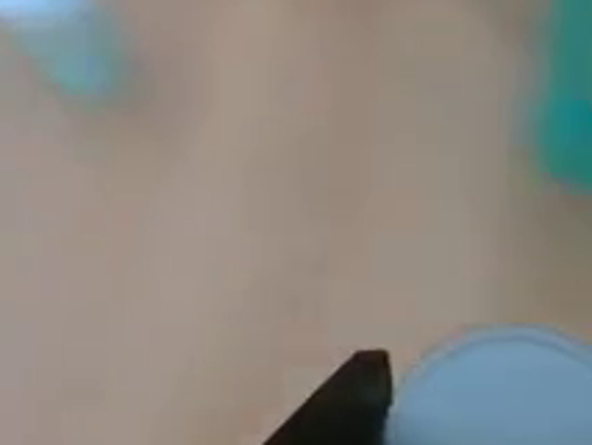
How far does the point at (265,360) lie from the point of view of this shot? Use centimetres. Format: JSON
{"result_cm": 26}
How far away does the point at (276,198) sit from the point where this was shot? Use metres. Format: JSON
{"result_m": 0.27}
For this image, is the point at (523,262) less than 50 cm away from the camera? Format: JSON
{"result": true}
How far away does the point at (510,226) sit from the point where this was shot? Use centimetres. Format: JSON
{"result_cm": 27}
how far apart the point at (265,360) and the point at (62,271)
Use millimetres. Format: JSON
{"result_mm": 63}
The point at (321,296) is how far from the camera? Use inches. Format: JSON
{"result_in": 10}
